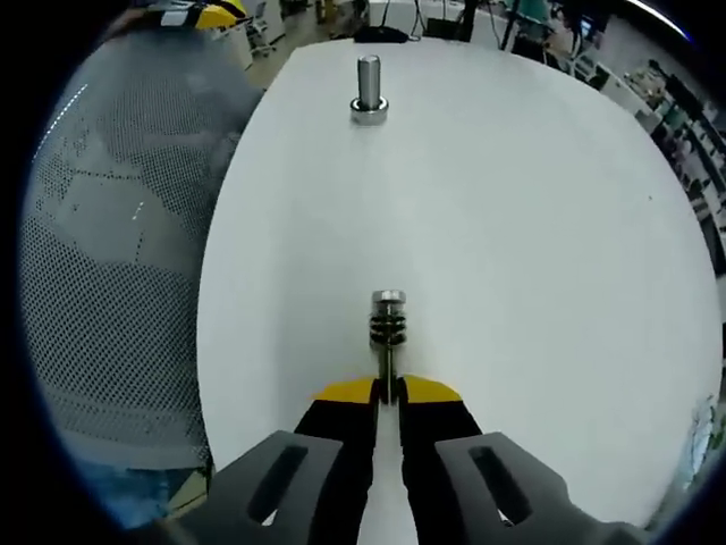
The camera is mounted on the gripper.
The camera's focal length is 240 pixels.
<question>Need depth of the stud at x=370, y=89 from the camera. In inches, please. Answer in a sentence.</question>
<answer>Seen from the camera, the stud at x=370, y=89 lies at a depth of 6.5 inches.</answer>
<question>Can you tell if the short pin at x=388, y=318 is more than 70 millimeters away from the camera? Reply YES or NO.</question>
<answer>YES</answer>
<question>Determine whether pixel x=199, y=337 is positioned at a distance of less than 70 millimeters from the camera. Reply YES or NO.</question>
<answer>NO</answer>
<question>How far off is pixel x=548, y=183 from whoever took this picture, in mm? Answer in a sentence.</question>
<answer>Pixel x=548, y=183 sits 176 millimeters from the camera.</answer>
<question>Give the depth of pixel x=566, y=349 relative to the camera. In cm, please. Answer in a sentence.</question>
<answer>Pixel x=566, y=349 has a depth from the camera of 12.6 centimeters.</answer>
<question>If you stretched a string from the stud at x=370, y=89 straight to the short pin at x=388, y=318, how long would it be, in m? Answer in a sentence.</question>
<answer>A straight line from the stud at x=370, y=89 to the short pin at x=388, y=318 would be 0.190 meters long.</answer>
